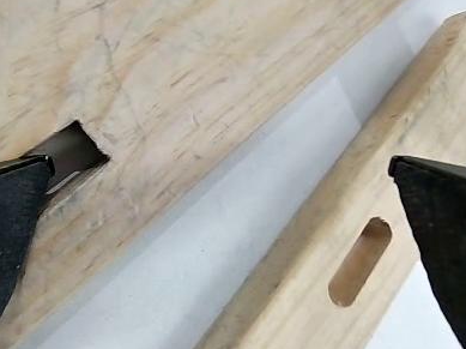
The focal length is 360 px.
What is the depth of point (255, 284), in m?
0.12
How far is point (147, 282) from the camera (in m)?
0.11
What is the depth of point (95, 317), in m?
0.11
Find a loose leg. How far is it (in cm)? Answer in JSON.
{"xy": [373, 278], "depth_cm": 12.1}
